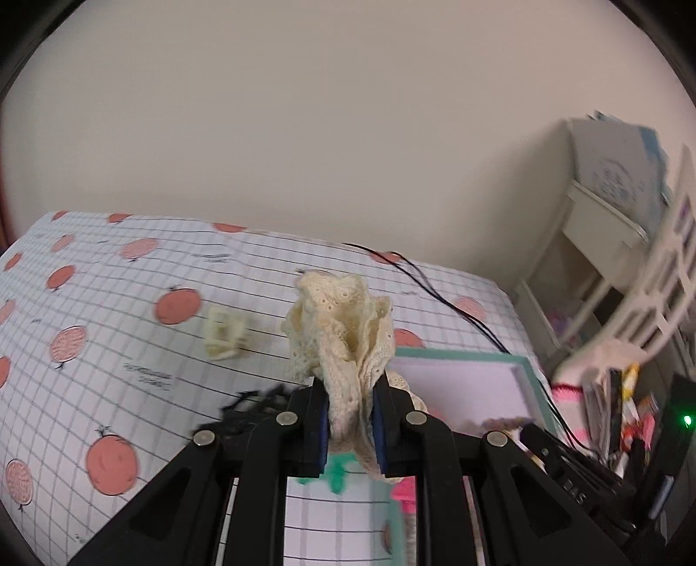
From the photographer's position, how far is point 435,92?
31.9cm

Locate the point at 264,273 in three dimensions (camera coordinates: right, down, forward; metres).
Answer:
(-0.117, -0.037, 0.368)

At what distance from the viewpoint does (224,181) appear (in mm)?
426

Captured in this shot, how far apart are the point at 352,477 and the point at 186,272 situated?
33.4cm

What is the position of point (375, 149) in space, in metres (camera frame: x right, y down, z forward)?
(0.047, -0.251, 0.395)

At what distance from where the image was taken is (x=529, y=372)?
0.30 metres

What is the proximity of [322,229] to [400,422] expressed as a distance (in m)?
0.45

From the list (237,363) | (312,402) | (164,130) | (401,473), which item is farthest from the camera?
(164,130)

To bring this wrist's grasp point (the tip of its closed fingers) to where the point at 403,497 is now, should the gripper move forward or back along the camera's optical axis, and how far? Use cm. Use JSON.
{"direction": "forward", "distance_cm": 2.5}

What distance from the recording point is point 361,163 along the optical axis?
41.1 cm

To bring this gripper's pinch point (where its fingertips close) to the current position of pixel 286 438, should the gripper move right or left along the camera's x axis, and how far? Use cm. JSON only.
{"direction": "left", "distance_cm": 1.7}

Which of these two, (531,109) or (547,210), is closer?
(531,109)

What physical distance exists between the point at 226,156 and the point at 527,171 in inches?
22.19

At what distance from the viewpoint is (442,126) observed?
35.8 cm

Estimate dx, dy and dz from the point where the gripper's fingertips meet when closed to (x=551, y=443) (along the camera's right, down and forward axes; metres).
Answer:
(0.155, 0.074, 0.005)

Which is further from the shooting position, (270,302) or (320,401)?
(270,302)

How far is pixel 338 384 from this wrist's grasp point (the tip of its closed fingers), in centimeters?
3.0

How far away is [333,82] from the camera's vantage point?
0.32m

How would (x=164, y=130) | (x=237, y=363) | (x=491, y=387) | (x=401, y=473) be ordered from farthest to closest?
(x=164, y=130) > (x=491, y=387) > (x=237, y=363) > (x=401, y=473)

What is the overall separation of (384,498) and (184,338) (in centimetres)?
26.2

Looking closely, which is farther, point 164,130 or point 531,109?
point 164,130

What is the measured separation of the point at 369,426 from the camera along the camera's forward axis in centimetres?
9.9

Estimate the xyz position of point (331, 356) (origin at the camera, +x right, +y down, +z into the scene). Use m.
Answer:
(-0.006, 0.023, 0.105)

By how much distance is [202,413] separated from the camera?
0.21 meters

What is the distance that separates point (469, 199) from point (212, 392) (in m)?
0.50

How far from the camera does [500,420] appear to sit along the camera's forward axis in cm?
26.2

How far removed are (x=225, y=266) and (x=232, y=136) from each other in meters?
0.24
